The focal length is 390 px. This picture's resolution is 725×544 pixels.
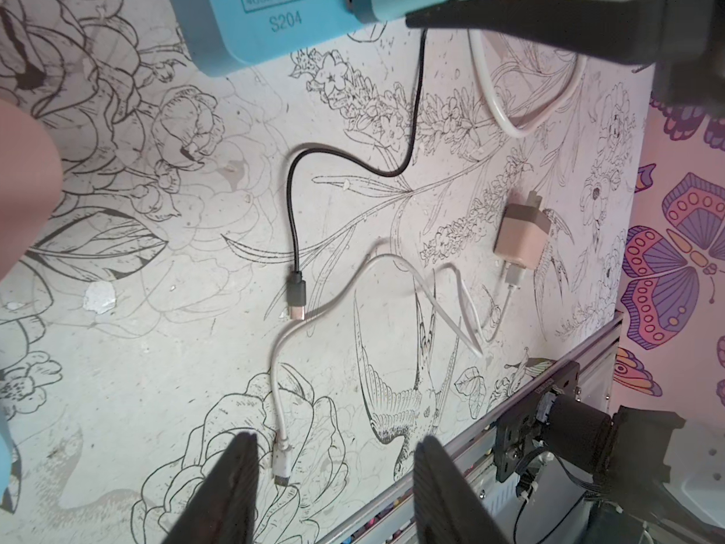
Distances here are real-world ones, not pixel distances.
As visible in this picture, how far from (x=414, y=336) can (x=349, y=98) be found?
0.165m

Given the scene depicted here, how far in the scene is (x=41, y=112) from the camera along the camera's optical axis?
0.122 meters

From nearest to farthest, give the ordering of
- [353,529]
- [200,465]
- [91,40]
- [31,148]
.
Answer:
[31,148] → [91,40] → [200,465] → [353,529]

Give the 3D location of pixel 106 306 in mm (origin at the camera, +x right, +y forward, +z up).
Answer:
(-101, 150, -12)

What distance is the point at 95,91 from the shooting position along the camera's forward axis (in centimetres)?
13.0

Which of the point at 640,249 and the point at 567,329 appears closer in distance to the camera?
the point at 567,329

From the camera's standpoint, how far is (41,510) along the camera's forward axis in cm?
15.2

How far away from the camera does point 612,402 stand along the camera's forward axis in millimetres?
729

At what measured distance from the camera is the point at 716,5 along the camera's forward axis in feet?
0.317

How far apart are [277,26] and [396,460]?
0.943ft

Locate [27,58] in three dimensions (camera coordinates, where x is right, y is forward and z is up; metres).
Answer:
(-0.109, 0.116, 0.065)

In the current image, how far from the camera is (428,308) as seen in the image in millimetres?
302

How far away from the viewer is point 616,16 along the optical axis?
0.334 feet

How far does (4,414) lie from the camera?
129mm

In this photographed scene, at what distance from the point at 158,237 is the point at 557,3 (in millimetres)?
159

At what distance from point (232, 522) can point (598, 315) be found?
64.2 cm

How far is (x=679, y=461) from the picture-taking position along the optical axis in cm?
37.2

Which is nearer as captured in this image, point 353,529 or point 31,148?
point 31,148

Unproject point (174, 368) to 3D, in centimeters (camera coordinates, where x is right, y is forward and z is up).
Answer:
(-8.5, 17.5, -4.0)

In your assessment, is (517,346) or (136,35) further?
(517,346)

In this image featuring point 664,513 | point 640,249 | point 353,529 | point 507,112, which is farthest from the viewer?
point 640,249

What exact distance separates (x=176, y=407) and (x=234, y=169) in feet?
0.345
